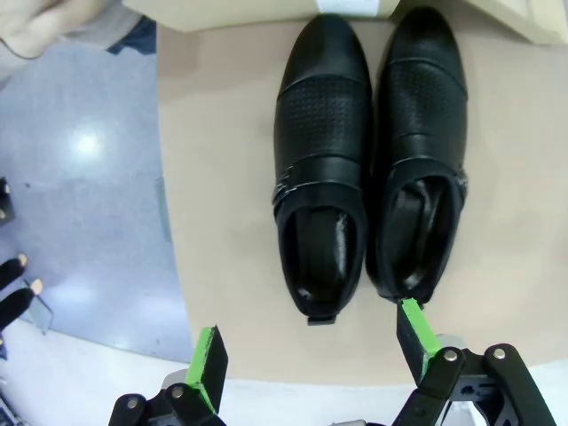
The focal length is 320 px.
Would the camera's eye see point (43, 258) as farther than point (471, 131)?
Yes

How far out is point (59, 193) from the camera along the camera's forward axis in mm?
1354

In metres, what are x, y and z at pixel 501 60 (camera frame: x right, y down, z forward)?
(0.220, -0.177, 0.250)

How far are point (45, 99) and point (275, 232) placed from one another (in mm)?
1647

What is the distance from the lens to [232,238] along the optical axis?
351 millimetres

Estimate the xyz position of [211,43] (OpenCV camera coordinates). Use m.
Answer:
(-0.082, -0.193, 0.288)

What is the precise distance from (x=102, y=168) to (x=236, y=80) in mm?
1277

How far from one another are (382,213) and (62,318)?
7.056 feet

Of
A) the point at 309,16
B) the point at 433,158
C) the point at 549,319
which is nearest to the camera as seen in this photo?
the point at 433,158

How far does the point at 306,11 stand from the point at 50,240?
1.847 meters

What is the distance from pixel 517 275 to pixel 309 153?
29.4 centimetres

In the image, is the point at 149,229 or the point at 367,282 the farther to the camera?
the point at 149,229

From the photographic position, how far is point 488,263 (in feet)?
1.048

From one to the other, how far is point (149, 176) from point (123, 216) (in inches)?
9.74

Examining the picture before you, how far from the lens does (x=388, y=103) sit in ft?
0.813

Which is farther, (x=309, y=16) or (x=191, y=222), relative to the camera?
(x=191, y=222)

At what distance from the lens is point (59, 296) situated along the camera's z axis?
1.580 m

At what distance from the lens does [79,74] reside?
114.7 centimetres

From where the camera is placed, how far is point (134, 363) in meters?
1.587

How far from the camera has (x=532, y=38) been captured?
0.720 feet

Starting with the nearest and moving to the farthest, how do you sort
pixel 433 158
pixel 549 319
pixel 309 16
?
pixel 433 158 → pixel 309 16 → pixel 549 319

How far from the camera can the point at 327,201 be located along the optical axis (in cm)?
22.7

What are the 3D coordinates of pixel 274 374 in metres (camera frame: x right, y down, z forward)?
(-0.022, 0.196, 0.407)
